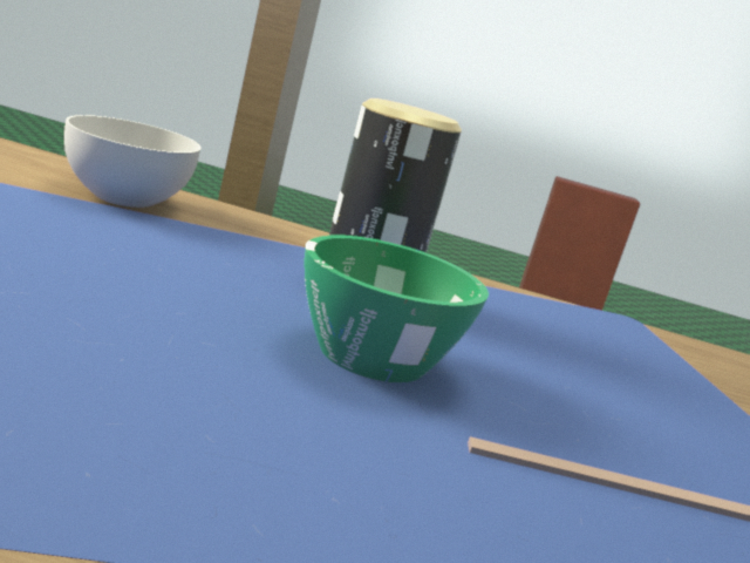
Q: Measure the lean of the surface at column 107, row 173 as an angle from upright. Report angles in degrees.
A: Roughly 20 degrees
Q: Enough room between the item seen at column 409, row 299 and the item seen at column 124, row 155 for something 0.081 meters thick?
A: Yes
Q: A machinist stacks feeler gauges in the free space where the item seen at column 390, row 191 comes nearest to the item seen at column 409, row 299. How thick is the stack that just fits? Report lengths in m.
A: Roughly 0.041 meters
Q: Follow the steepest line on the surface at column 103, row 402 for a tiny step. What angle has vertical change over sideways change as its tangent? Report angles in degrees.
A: Roughly 0 degrees
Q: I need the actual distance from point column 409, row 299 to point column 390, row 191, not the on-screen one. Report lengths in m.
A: Roughly 0.141 meters
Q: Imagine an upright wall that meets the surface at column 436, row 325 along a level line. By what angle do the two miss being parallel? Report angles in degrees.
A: Roughly 15 degrees
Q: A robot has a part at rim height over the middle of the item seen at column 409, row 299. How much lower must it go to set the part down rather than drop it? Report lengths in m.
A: Roughly 0.049 meters
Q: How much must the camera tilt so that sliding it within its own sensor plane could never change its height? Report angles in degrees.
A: Roughly 73 degrees
